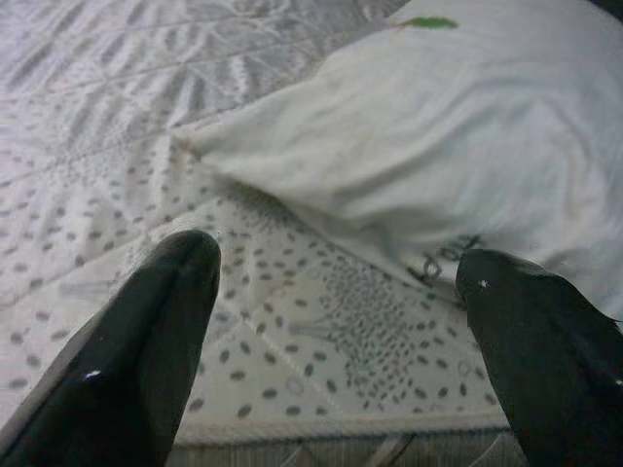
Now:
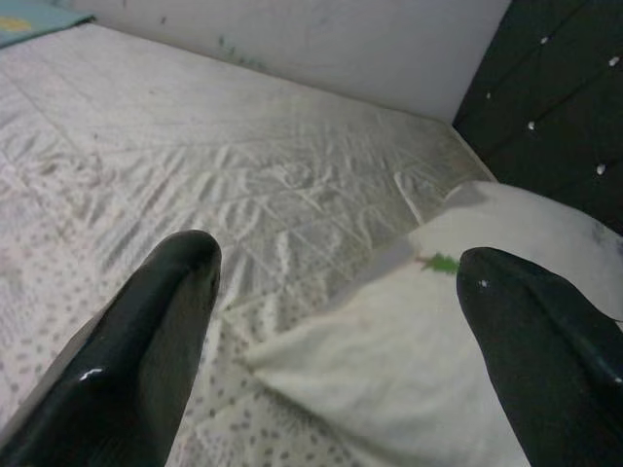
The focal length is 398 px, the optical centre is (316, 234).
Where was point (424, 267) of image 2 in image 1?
[403, 26]
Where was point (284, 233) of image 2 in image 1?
[238, 57]
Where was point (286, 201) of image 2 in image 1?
[238, 28]
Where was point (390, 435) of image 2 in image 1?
[377, 204]
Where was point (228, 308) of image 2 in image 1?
[177, 125]
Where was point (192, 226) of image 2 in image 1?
[121, 50]
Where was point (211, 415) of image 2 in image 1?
[167, 220]
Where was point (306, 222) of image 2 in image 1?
[263, 46]
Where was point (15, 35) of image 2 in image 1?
out of view
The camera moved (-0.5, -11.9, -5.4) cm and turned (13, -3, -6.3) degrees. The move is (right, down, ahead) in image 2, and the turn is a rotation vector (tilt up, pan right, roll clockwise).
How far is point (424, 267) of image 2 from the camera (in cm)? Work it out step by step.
In image 1: (403, 26)
Lens distortion: small
Without the rotation = (403, 26) rotated by (-13, 3, 6.3) degrees = (433, 139)
Disparity in y = 139 − 267 = -128 px
Pixels from centre = 139 − 234 = -95 px
Depth = (focal length × move down − pixels from centre × move ahead) / disparity = (398 × (-11.9) − (-95) × (-5.4)) / (-128) = (-4736.2 − 513) / (-128) = -5249.2 / (-128) = 41.0 cm
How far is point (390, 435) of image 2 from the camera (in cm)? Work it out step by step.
In image 1: (377, 204)
Lens distortion: small
Without the rotation = (377, 204) rotated by (-13, 3, 6.3) degrees = (397, 303)
Disparity in y = 303 − 435 = -132 px
Pixels from centre = 303 − 234 = 69 px
Depth = (focal length × move down − pixels from centre × move ahead) / disparity = (398 × (-11.9) − 69 × (-5.4)) / (-132) = (-4736.2 − (-372.6)) / (-132) = -4363.6 / (-132) = 33.1 cm
